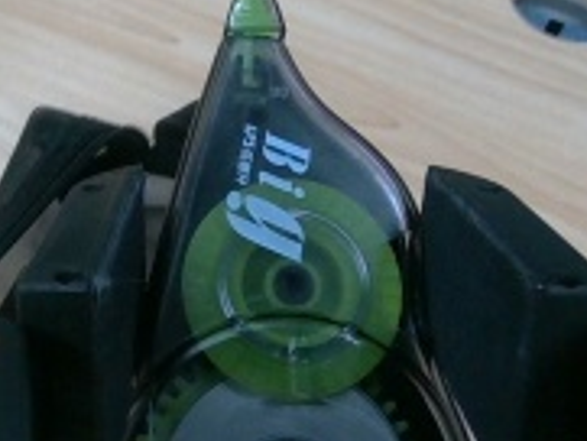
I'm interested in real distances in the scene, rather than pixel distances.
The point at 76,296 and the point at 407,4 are 27.8 cm apart.
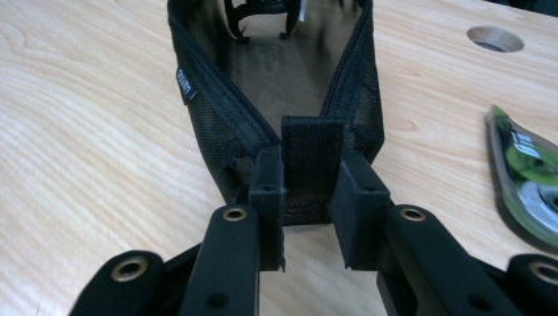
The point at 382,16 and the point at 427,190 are 21.8 cm apart.
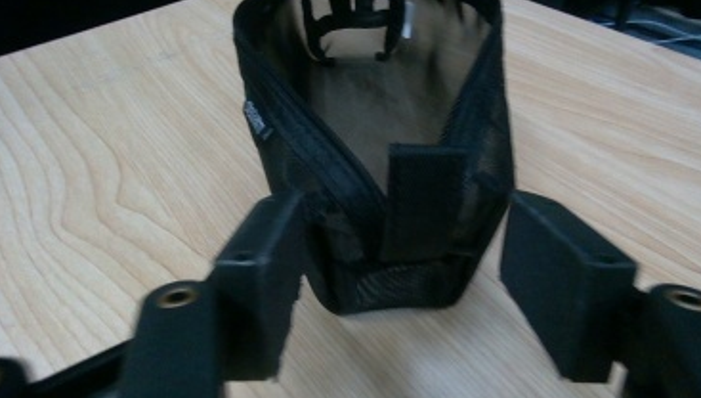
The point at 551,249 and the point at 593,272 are 1.1 cm apart.
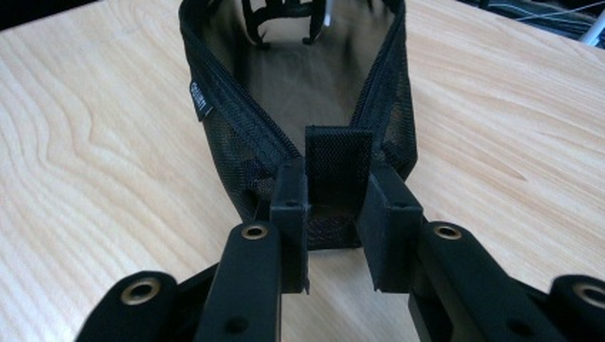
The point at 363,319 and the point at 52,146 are 21.3 cm apart.
